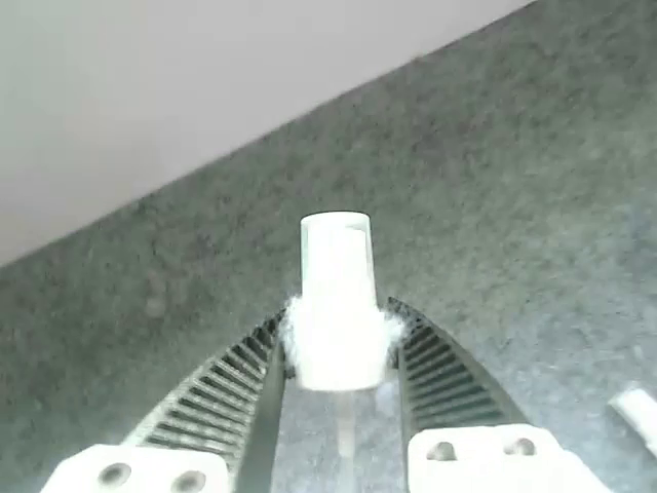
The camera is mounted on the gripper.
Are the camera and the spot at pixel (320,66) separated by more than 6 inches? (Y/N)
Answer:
Y.
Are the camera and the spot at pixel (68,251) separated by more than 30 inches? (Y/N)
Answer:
N.
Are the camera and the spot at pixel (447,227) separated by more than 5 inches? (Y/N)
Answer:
Y.
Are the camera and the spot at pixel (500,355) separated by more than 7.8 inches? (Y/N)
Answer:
Y.
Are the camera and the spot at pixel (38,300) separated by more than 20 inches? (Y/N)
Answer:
N.
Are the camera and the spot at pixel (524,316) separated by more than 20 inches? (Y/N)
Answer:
N.
